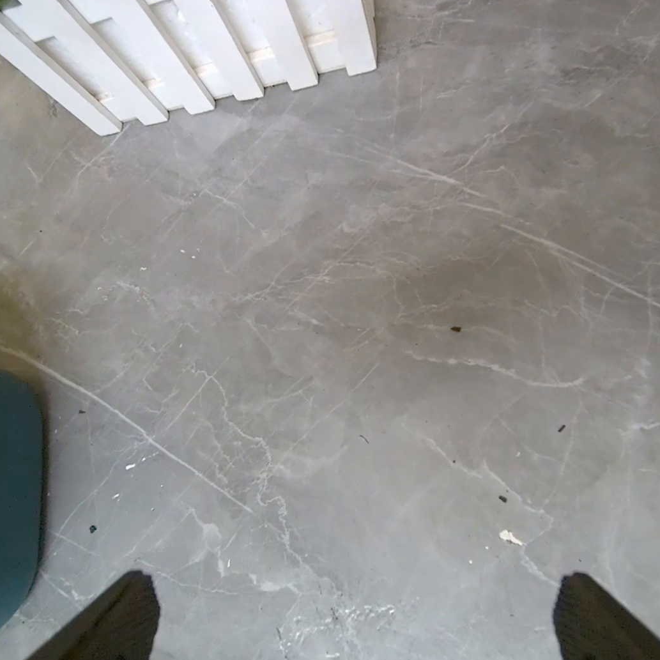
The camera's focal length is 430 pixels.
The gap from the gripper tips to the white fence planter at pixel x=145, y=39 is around 0.282 meters.
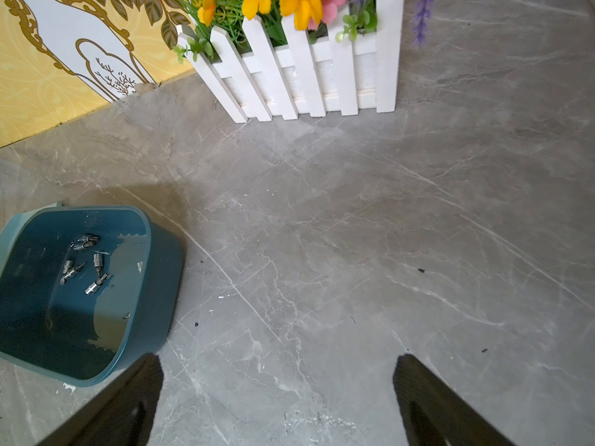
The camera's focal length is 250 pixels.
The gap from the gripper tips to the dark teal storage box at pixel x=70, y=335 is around 0.373 meters.
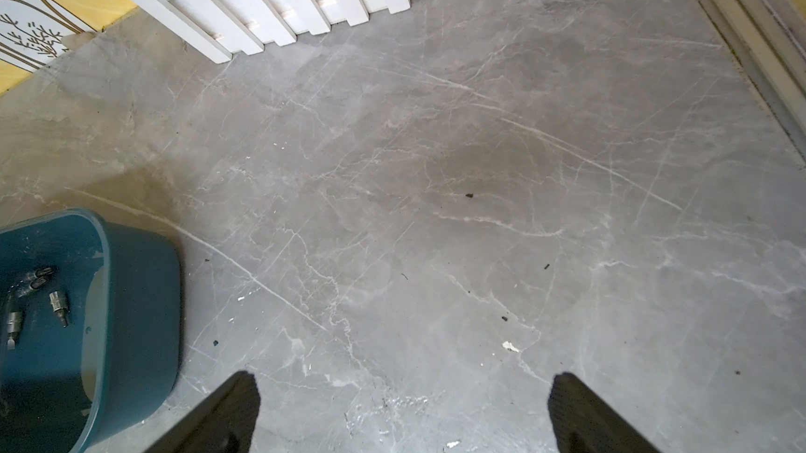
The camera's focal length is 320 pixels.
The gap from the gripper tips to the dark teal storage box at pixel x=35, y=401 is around 0.413 meters.
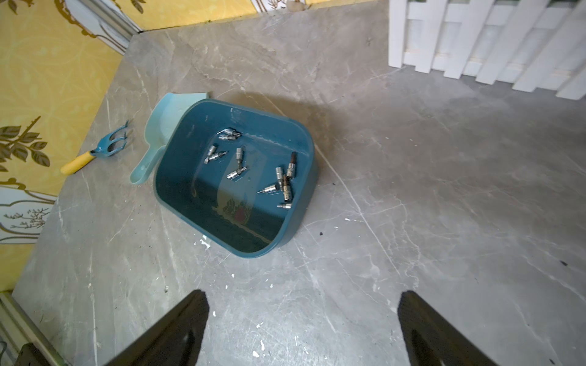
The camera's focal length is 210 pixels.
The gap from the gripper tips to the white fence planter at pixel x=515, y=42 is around 0.295 meters.
